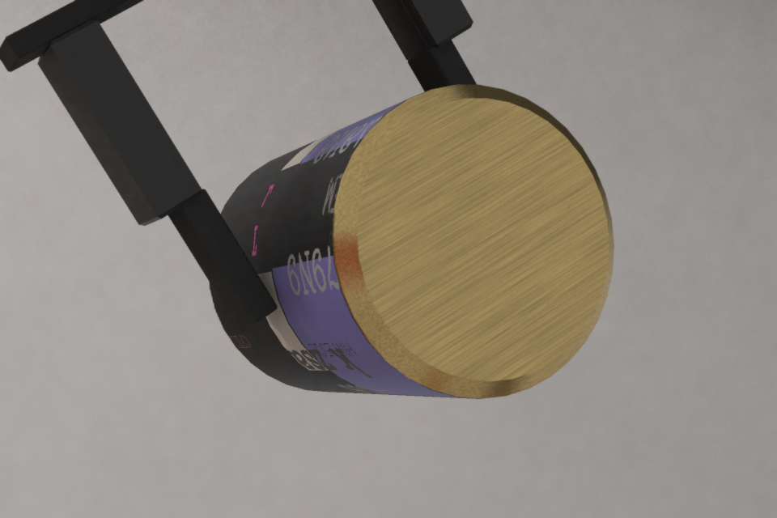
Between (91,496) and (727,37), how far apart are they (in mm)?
440

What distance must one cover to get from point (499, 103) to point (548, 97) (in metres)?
0.453

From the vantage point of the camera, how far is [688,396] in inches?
27.25

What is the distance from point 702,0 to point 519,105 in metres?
0.503

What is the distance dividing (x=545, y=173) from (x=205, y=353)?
41.7 centimetres

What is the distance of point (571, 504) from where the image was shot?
0.672 metres

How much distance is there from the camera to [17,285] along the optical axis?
714 mm

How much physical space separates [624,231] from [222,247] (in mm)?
432

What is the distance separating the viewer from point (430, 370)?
29.7 centimetres

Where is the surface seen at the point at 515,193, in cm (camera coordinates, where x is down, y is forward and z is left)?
(-1.5, 30.9, -3.0)

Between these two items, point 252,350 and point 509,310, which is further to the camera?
point 252,350

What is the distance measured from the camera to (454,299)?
30.0 cm

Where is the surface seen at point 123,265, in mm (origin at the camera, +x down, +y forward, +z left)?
(3, 718, 145)

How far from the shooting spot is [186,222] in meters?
0.328

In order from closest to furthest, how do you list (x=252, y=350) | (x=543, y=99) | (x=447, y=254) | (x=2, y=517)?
(x=447, y=254) < (x=252, y=350) < (x=2, y=517) < (x=543, y=99)

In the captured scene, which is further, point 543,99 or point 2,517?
point 543,99

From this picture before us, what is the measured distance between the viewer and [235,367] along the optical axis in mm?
698

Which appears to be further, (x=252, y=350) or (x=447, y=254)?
(x=252, y=350)

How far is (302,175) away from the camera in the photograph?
328 millimetres

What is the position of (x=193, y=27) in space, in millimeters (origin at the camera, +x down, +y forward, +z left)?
(-136, 770, 114)

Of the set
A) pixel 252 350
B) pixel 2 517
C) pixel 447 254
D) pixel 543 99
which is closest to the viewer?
pixel 447 254

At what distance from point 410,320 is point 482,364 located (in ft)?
0.068

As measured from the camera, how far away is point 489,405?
2.265 ft
